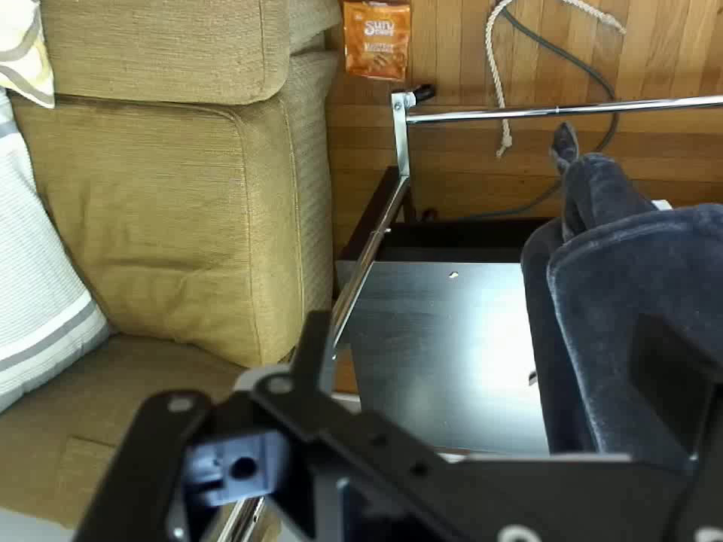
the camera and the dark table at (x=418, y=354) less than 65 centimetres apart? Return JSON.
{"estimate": false}
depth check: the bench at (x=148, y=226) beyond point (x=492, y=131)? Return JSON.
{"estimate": false}
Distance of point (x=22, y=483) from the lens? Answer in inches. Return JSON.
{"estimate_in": 41.1}
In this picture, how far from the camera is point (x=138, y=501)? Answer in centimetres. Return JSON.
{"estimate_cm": 8.5}
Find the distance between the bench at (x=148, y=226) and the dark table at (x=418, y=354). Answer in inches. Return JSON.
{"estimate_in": 21.0}
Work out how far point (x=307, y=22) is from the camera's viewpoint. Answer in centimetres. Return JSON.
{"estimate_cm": 102.1}
